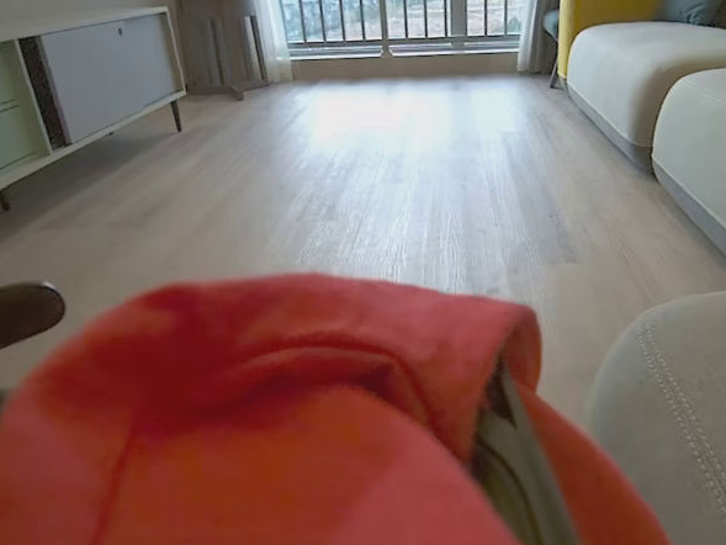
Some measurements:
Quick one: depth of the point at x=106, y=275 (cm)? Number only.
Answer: 153
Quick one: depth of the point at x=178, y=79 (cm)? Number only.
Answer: 268
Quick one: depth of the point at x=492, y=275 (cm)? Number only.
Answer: 132
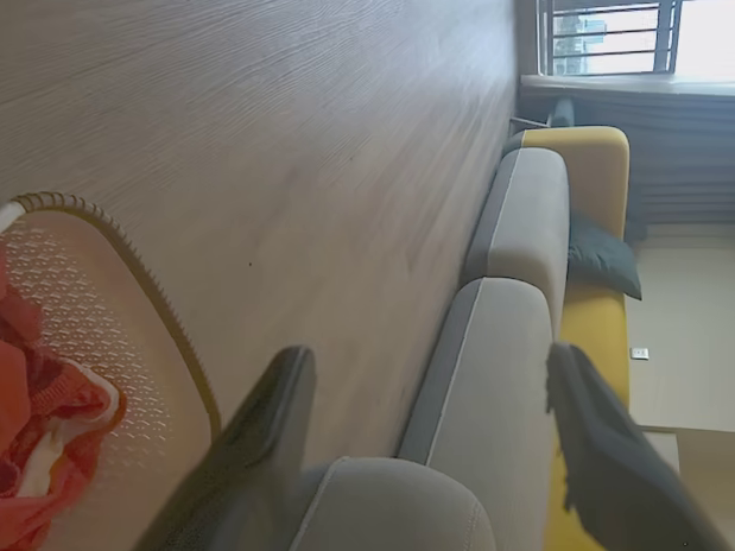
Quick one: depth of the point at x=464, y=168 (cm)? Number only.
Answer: 220
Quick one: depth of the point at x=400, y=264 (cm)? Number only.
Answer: 151
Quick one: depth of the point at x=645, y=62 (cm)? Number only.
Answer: 366
